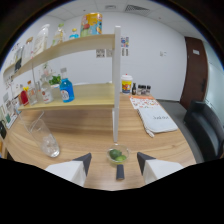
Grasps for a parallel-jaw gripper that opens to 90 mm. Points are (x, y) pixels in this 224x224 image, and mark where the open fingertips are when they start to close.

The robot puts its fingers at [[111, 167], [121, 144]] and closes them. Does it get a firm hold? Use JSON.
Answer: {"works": false, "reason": "blocked"}

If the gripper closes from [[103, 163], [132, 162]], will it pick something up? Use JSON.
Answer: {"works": true}

